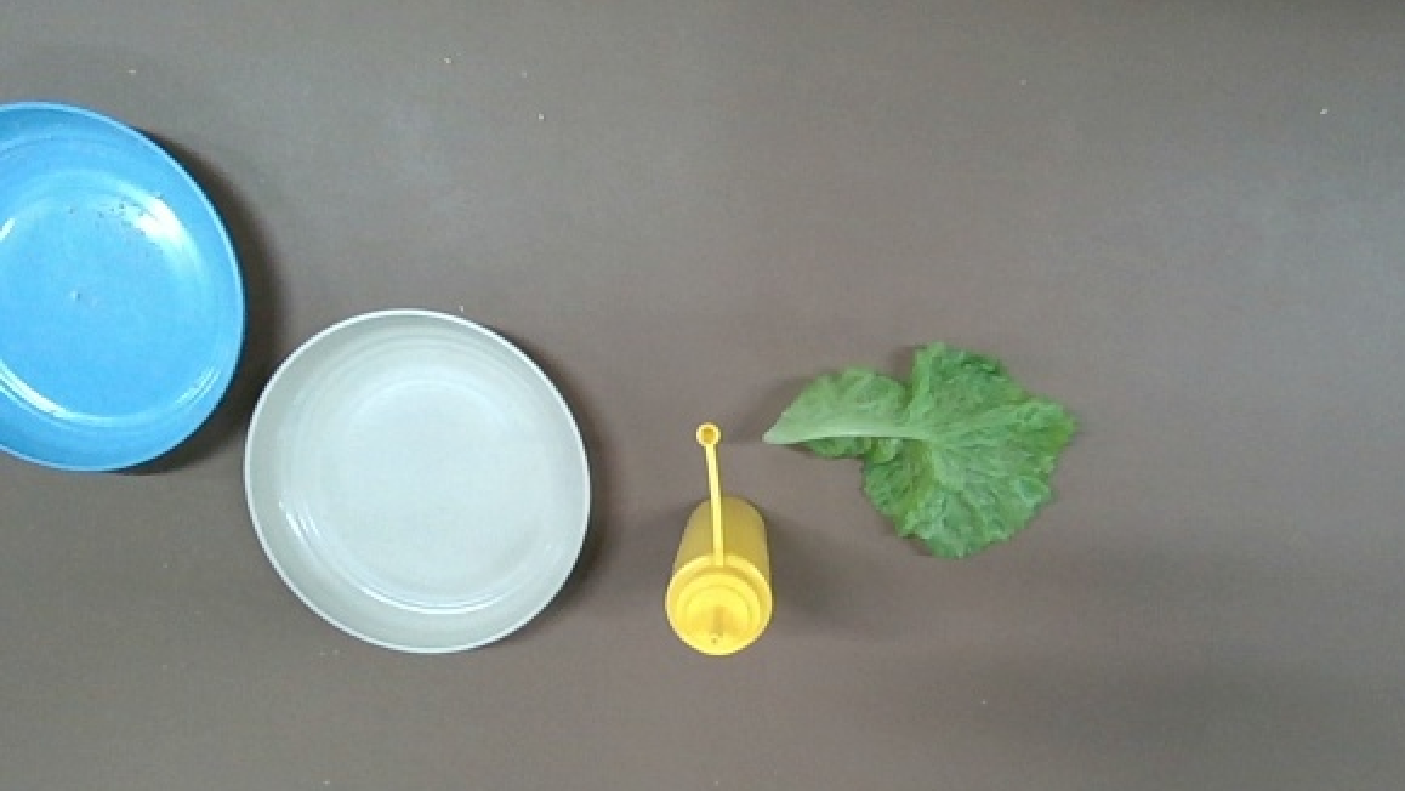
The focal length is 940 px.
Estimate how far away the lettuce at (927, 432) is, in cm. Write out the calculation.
Physical size ≈ 14.2 cm
Opposite edges: (839, 371), (1037, 510)
Apparent size = √((1037 - 839)² + (510 - 371)²) = 242 px
Depth = focal length · physical size / apparent size = 940 · 14.2 / 242 = 55.2 cm
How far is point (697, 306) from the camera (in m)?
0.536
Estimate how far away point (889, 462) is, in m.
0.546
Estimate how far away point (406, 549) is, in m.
0.557
